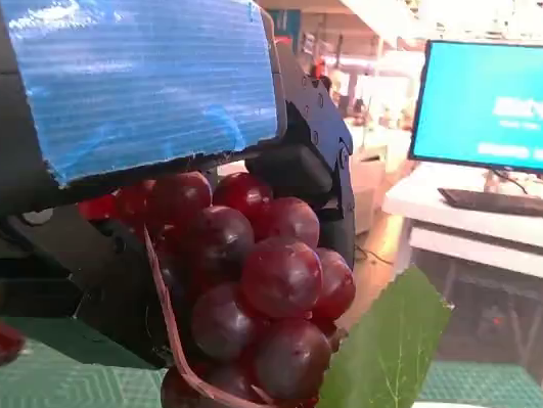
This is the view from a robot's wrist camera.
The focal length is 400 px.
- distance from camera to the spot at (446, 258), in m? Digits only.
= 1.224
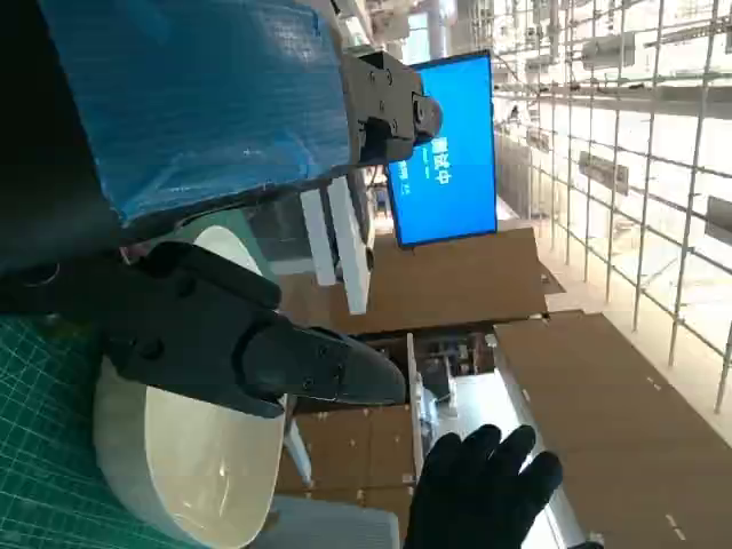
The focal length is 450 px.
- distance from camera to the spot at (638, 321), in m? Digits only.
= 3.667
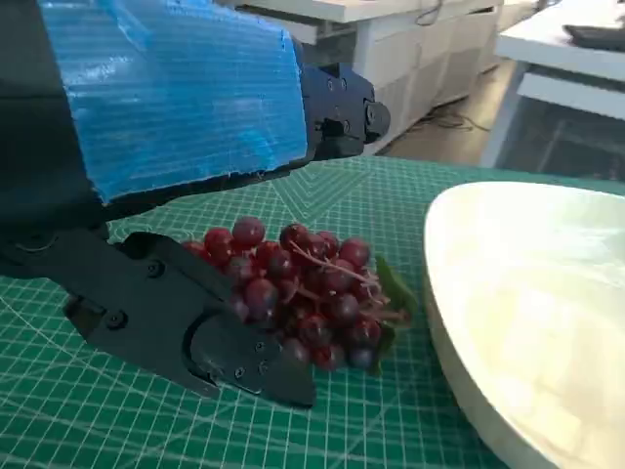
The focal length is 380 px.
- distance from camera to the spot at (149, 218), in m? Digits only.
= 0.317
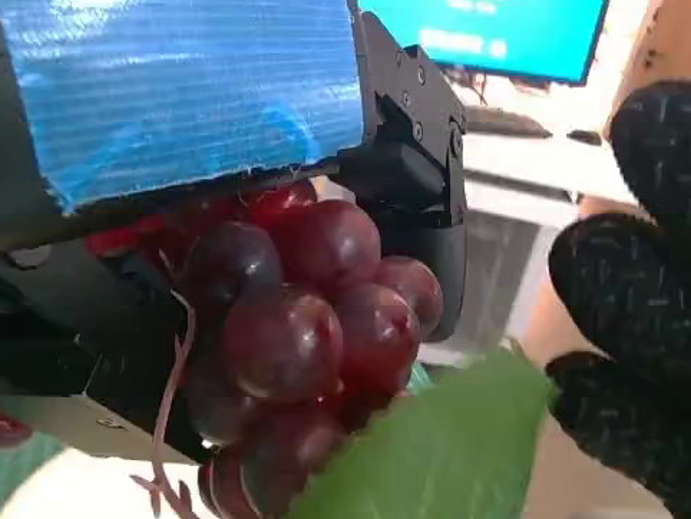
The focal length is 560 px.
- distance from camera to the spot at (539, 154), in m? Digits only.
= 1.256
